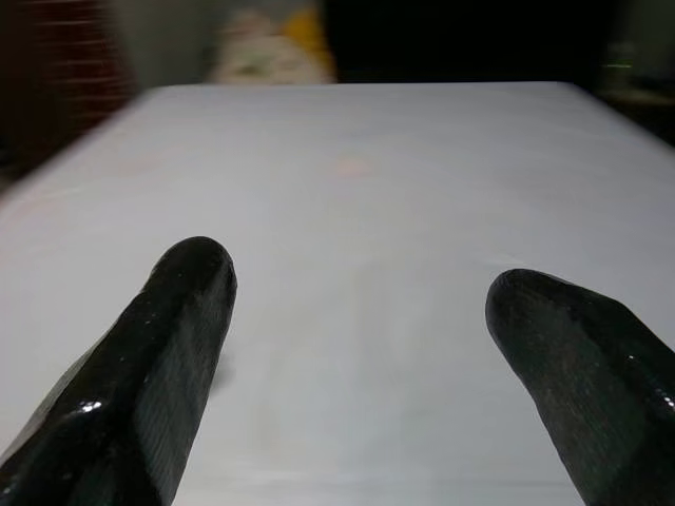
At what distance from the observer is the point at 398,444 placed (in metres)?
0.24

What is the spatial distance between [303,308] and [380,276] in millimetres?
72

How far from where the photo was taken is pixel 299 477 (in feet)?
0.76

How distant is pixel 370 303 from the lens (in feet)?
1.10

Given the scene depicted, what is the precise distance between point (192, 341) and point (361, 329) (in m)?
0.25

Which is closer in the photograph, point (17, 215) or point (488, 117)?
point (17, 215)

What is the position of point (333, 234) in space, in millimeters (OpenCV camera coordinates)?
(-5, -15, 417)

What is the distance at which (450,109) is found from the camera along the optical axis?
847 mm

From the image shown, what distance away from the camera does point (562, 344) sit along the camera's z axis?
0.08 metres

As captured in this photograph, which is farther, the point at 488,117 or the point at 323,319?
the point at 488,117

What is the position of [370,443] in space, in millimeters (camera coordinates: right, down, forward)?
(18, 110, 244)

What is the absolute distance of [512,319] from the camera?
9.5 cm

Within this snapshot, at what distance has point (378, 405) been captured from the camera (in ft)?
0.86

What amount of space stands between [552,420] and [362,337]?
0.23 meters

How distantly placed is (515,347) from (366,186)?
40.9 cm

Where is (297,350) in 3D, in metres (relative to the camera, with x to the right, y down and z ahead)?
(-0.029, 0.070, 0.301)

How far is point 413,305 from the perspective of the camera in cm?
33.2

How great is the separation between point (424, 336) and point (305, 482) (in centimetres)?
12.6

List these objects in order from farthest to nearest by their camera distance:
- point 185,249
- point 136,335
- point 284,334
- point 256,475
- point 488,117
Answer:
point 488,117
point 284,334
point 256,475
point 185,249
point 136,335

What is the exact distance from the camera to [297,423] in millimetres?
257

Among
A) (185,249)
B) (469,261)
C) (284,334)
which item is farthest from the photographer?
(469,261)

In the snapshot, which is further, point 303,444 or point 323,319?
point 323,319

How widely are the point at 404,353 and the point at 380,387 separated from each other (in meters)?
0.03
